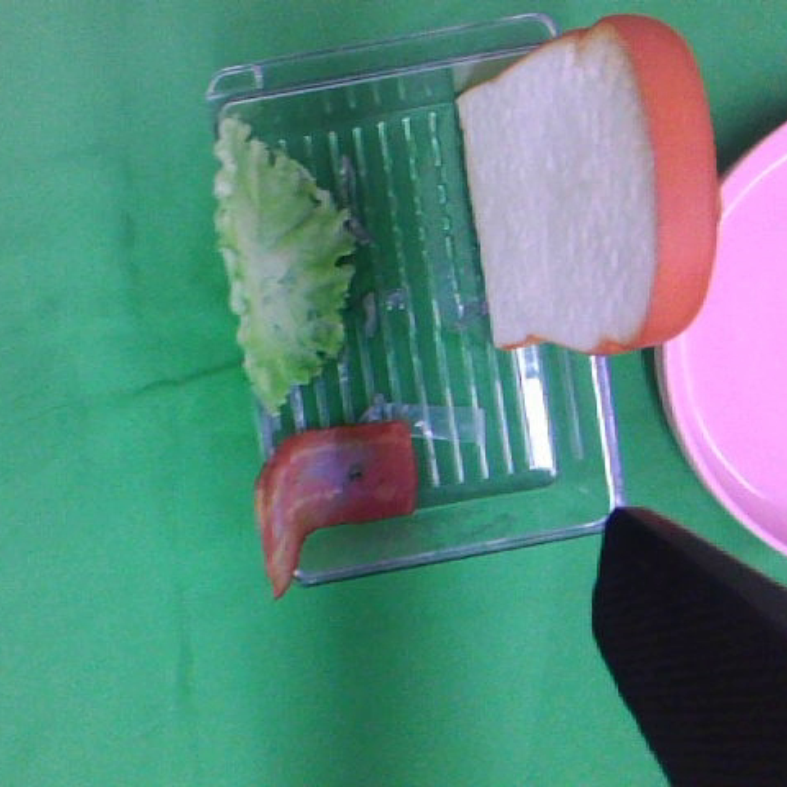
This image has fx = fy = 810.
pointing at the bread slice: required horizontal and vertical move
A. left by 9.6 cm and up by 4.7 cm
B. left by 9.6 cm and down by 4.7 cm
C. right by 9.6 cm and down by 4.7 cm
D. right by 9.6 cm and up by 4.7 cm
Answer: D.
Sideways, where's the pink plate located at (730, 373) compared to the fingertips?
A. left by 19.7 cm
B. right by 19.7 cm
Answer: B.
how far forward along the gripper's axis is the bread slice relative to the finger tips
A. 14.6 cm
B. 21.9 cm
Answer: A.
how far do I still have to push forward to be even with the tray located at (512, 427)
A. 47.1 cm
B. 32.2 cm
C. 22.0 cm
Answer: C.
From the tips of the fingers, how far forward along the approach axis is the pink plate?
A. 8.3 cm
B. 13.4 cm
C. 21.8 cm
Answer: C.
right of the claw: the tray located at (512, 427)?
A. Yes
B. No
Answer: A.
